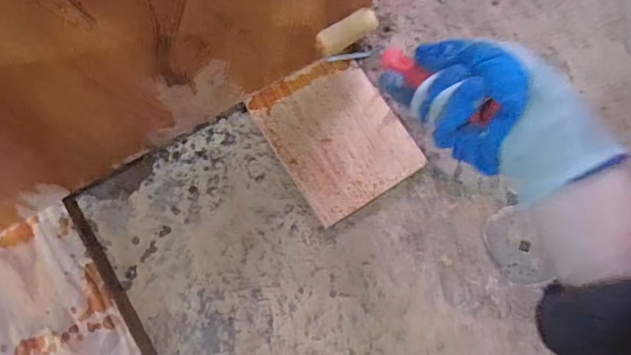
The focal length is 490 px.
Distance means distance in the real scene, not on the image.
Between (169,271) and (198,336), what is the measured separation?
67 mm

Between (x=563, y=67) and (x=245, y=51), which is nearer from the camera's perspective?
(x=245, y=51)

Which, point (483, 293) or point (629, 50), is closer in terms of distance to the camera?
point (483, 293)

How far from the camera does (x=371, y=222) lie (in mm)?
484

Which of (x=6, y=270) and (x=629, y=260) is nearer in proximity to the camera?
(x=629, y=260)

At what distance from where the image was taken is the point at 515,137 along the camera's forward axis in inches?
11.42

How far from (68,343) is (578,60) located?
570 millimetres

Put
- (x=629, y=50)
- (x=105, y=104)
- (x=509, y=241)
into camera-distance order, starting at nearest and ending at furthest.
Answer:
1. (x=105, y=104)
2. (x=509, y=241)
3. (x=629, y=50)

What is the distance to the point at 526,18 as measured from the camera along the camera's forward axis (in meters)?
0.54

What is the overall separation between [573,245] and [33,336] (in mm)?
436

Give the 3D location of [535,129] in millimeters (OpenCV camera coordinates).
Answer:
(125, -27, 280)

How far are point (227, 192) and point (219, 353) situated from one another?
0.15 meters

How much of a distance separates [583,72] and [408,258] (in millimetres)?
269

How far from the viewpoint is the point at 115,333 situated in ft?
1.42

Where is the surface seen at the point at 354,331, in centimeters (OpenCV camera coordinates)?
(3.6, 14.1, 44.9)

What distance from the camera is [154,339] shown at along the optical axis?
17.48 inches

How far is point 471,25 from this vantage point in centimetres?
53.0

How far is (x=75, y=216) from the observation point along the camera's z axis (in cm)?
47.1

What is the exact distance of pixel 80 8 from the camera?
0.28m

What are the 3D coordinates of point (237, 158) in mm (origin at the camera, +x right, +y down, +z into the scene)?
(-79, -19, 499)

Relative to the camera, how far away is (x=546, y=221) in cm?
28.9

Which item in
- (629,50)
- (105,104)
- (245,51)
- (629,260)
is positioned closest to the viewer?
(629,260)

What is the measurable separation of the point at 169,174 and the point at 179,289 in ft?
0.37
